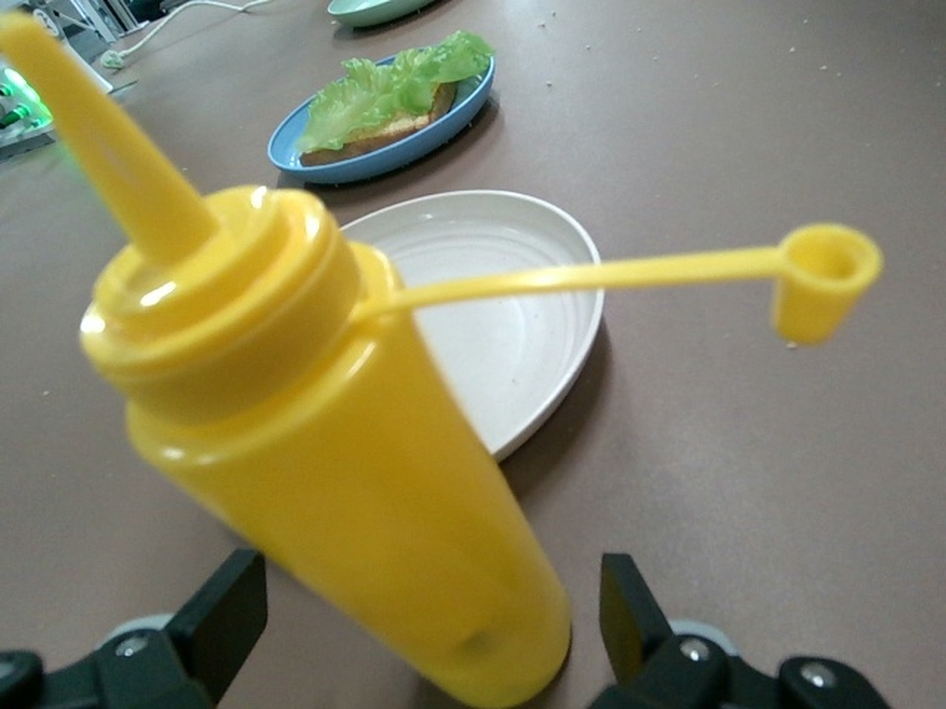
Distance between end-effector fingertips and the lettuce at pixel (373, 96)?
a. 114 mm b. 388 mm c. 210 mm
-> b.
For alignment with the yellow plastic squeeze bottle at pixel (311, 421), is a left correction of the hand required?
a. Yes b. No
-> a.
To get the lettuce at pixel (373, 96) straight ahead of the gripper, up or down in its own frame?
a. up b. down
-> a.
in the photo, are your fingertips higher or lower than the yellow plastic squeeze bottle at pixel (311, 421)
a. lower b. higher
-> a.
